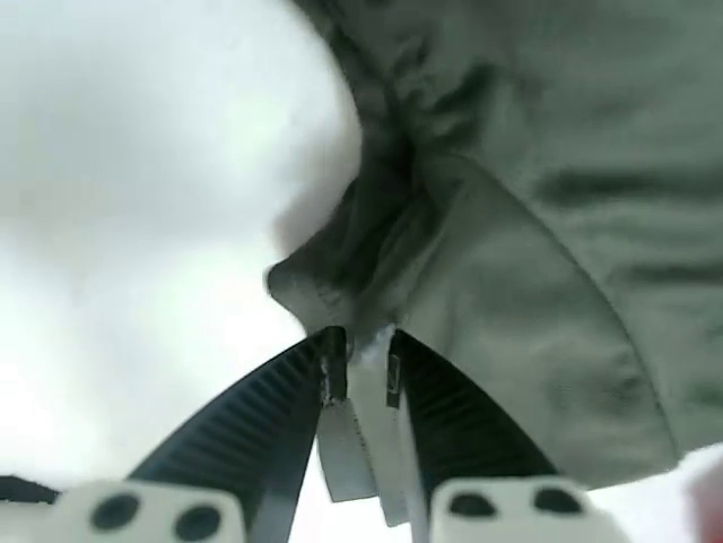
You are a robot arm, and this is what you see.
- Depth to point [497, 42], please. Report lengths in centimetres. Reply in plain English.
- In this image, the depth of point [497, 42] is roughly 13.6 centimetres.
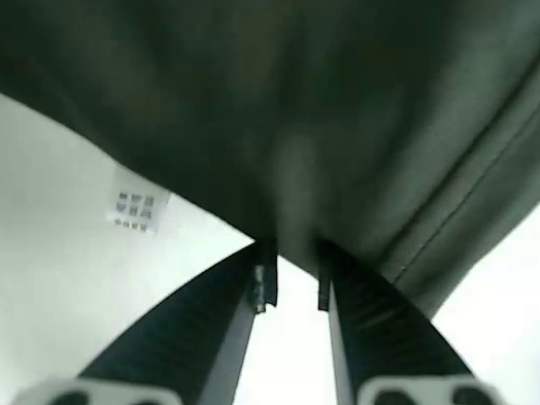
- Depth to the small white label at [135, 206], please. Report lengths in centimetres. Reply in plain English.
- In this image, the depth of the small white label at [135, 206] is roughly 15.4 centimetres.
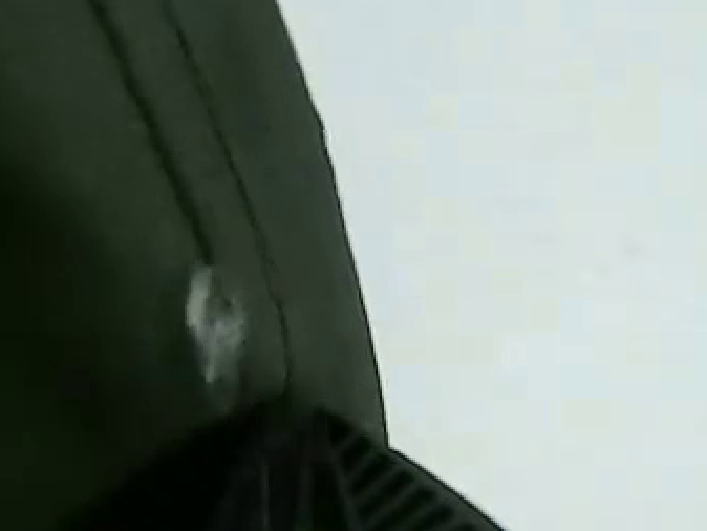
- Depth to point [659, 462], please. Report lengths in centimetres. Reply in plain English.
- In this image, the depth of point [659, 462] is roughly 20.6 centimetres.
